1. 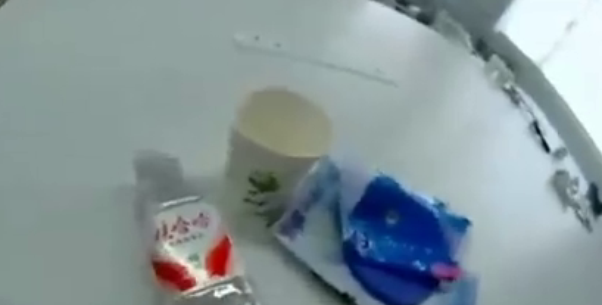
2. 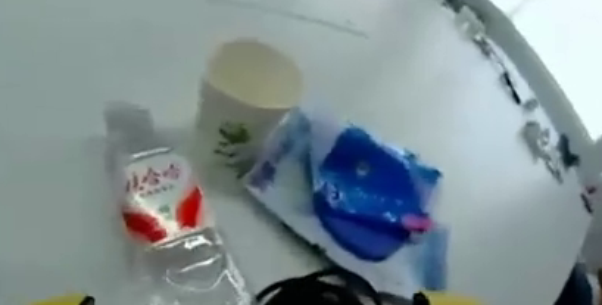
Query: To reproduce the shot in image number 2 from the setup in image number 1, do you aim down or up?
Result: Down.
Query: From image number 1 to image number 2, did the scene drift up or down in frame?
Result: Up.
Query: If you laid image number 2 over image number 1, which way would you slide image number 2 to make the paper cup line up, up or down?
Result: Down.
